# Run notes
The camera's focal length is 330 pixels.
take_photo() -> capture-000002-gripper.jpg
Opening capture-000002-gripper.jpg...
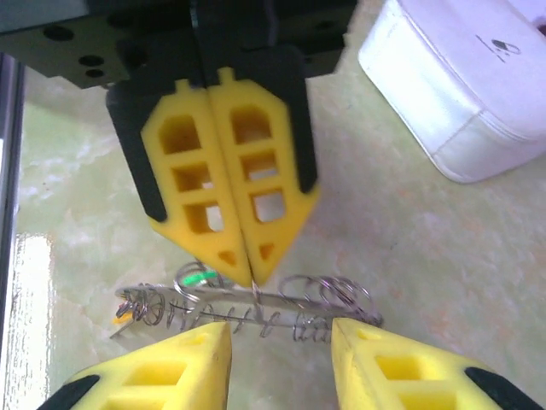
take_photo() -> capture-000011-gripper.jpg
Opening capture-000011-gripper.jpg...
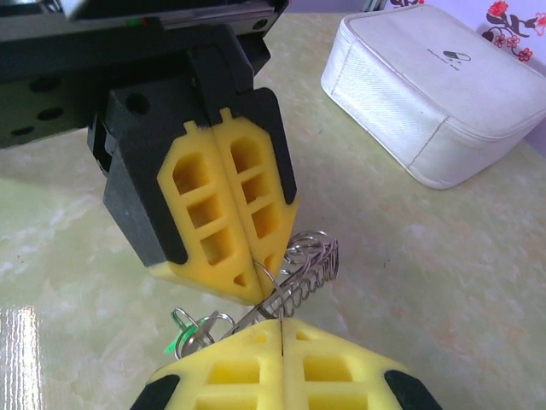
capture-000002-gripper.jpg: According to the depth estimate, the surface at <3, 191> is 27.3 cm from the camera.
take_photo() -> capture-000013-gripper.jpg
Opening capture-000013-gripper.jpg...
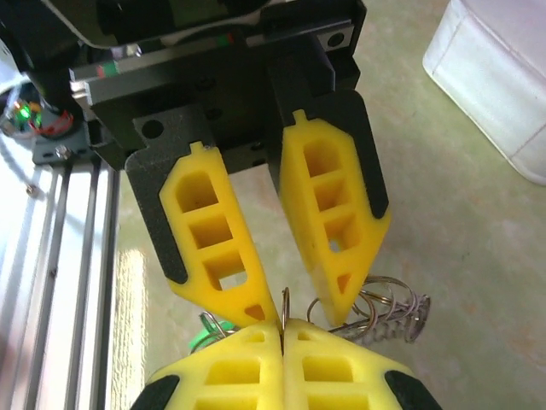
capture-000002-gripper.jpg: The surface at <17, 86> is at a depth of 32.2 cm.
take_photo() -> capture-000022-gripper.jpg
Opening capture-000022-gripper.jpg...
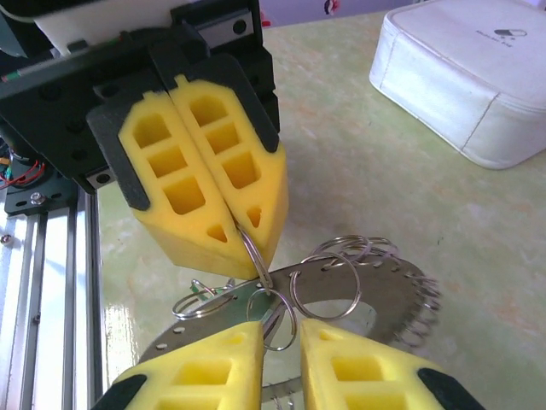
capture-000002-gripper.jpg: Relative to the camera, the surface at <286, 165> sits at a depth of 9.3 cm.
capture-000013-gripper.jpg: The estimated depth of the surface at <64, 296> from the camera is 29.4 cm.
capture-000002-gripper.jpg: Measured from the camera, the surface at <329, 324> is 28.9 cm away.
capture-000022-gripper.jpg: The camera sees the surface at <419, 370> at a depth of 6.3 cm.
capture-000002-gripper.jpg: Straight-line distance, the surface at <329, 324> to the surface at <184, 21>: 26.3 cm.
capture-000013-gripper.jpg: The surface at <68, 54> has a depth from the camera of 33.0 cm.
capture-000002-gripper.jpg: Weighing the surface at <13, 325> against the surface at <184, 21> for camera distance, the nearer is the surface at <184, 21>.
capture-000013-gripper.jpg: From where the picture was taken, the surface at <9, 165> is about 35.9 cm away.
